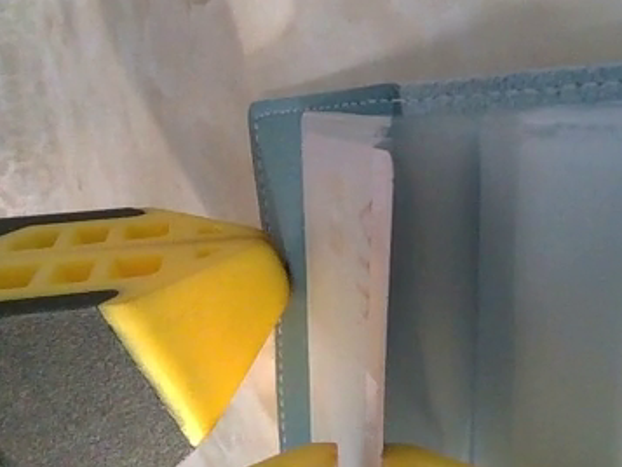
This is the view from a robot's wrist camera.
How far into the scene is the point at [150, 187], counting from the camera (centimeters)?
22.1 cm
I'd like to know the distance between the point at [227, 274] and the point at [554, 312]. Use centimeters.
6.8 cm
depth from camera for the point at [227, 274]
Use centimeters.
13.7 cm
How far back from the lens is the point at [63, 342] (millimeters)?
123 mm
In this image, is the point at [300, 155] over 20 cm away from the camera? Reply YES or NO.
NO
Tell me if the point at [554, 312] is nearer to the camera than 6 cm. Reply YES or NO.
NO
